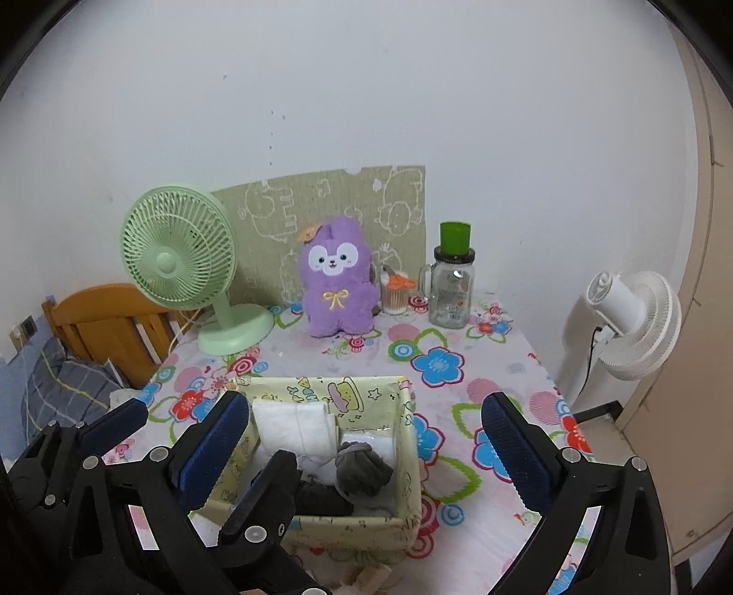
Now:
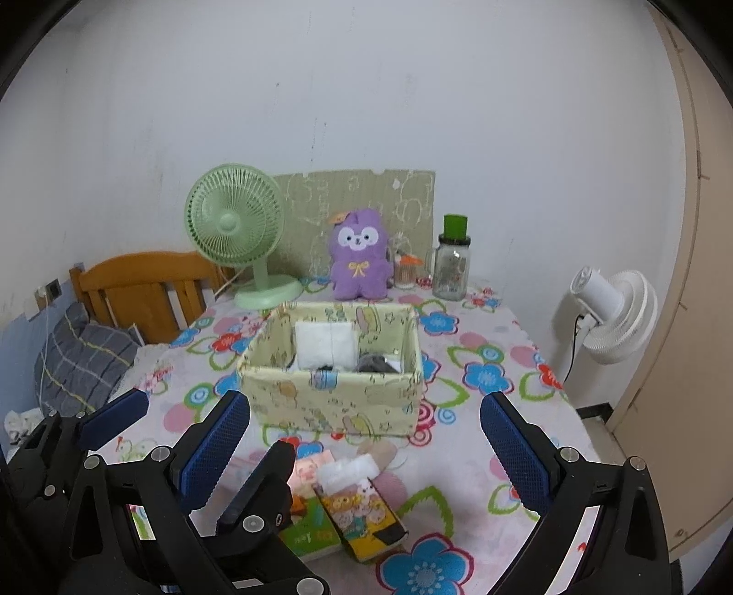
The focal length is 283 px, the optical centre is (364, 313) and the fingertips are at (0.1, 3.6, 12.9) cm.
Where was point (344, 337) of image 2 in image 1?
[316, 424]
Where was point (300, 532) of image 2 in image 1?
out of view
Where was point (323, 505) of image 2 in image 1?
out of view
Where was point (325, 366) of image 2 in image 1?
[298, 455]
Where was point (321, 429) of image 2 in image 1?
[297, 544]
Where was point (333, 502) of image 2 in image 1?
out of view
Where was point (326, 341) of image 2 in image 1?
[293, 430]
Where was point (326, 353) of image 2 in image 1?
[295, 442]
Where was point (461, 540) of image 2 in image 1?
out of view
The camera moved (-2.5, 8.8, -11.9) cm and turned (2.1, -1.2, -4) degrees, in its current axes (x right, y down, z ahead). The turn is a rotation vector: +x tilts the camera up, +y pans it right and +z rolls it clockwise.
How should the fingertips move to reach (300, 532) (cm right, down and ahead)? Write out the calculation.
In image 1: out of view, so can't triangulate
Depth by eye: about 18.5 cm
Right of the camera: about -5.5 cm
Down from the camera: about 18.9 cm
From the fingertips = (right, down, depth) - fingertips = (-5.5, 18.9, 18.5) - (0.1, 3.6, 12.9) = (-5.6, 15.3, 5.6) cm
Between the fingers? no
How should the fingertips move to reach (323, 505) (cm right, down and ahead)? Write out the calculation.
In image 1: out of view, so can't triangulate
Depth by eye: about 21.6 cm
Right of the camera: about -3.8 cm
Down from the camera: about 17.7 cm
From the fingertips = (right, down, depth) - fingertips = (-3.8, 17.7, 21.6) - (0.1, 3.6, 12.9) = (-3.9, 14.1, 8.7) cm
Between the fingers? no
